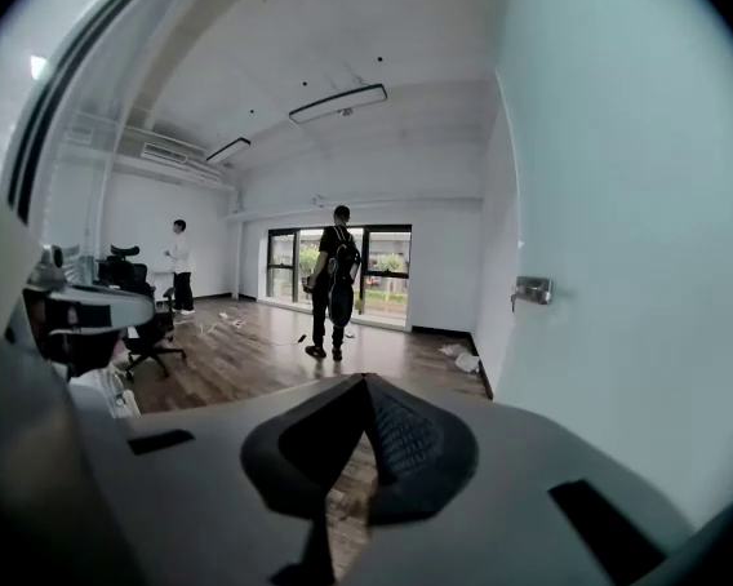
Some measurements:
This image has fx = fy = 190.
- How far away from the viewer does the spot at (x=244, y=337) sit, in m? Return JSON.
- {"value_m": 2.44}
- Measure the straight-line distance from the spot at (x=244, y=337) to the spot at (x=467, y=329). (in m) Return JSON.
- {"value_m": 3.43}
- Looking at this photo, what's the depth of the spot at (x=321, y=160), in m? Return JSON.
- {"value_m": 3.35}
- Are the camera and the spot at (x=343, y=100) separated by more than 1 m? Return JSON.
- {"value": true}
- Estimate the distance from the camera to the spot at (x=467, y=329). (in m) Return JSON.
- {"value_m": 3.02}
